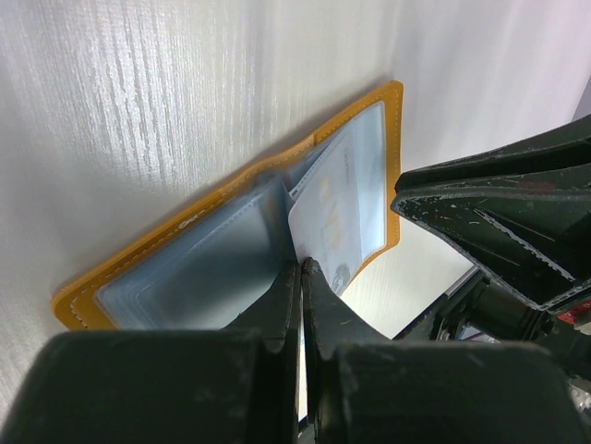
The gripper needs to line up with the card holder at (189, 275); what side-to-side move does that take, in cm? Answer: Left by 3.6 centimetres
